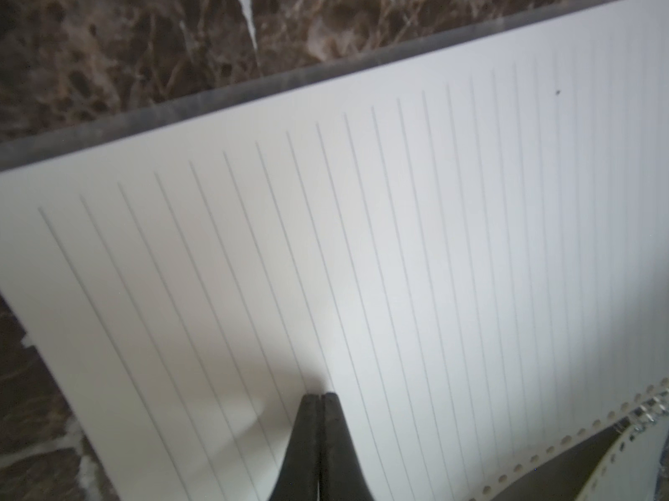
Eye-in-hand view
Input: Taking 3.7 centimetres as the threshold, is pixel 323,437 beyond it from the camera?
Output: yes
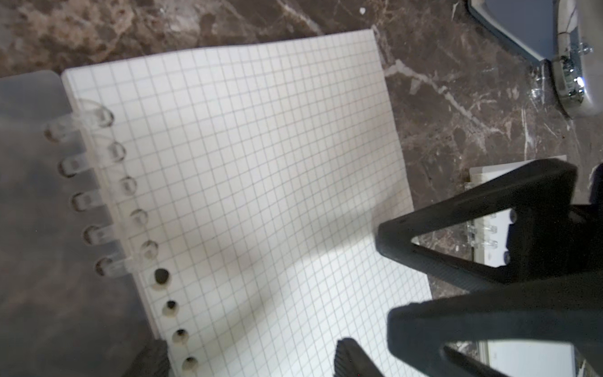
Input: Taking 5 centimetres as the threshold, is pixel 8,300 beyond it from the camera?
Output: yes
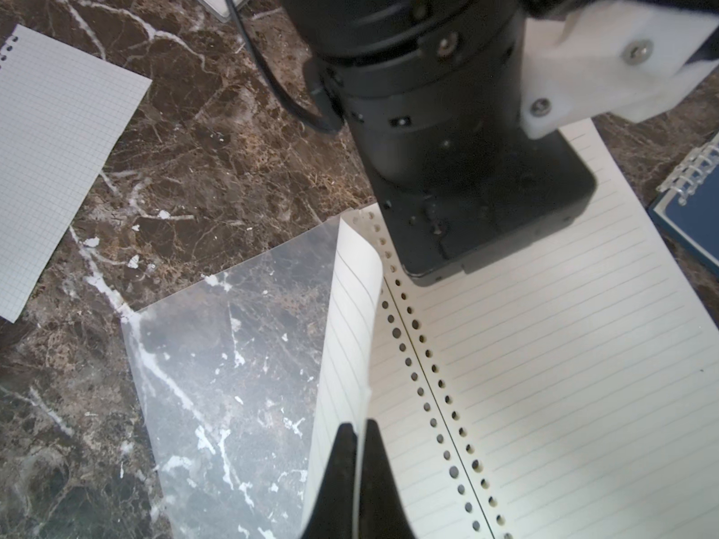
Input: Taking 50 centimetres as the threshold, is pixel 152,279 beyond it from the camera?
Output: no
